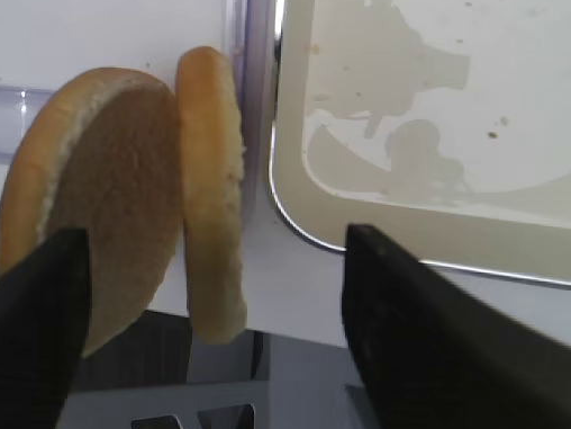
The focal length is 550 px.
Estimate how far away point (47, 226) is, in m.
0.140
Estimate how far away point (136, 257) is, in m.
0.184
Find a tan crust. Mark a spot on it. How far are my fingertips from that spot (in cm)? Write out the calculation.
Where the fingertips would meet: at (217, 266), depth ≈ 12.1 cm
Tan crust: at (213, 148), depth ≈ 13.5 cm
Forward = object depth - fingertip depth = 13.5 - 12.1 = 1.4 cm
Right of the fingertips ≈ -0.1 cm
Down from the fingertips ≈ -2.6 cm
Straight-line distance = √(forward² + right² + down²) = √(1.4² + (-0.1)² + (-2.6)²) = 3.0 cm
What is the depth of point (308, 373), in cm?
47.5
